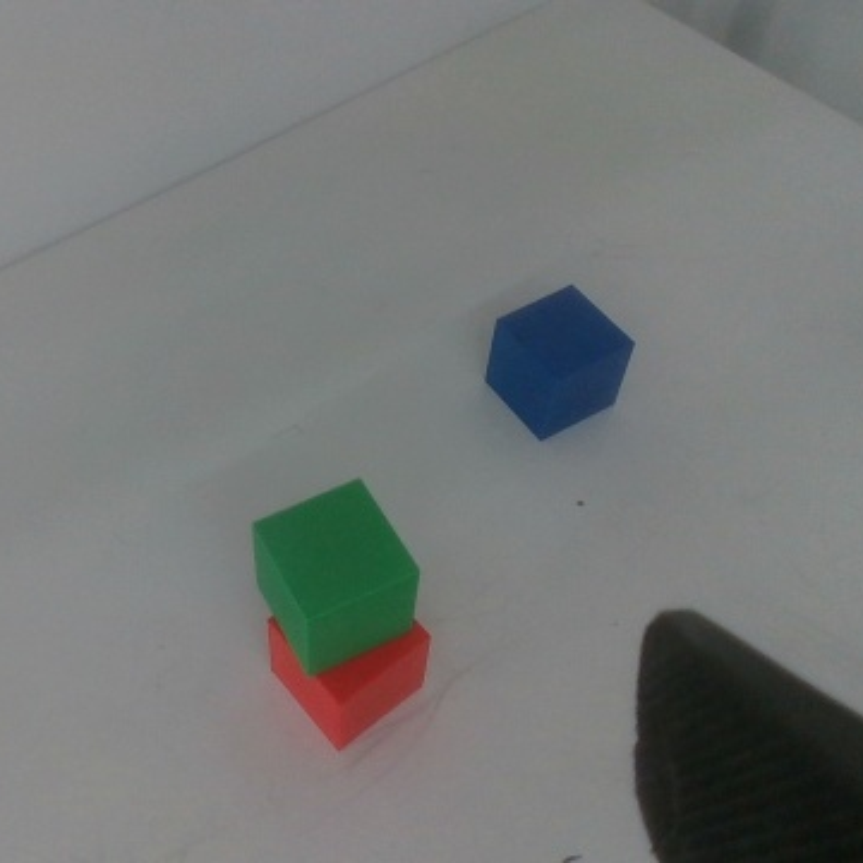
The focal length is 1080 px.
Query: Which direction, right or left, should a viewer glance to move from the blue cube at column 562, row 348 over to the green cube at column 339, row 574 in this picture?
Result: Left.
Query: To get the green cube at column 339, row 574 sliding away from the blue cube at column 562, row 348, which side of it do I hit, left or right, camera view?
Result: Right.
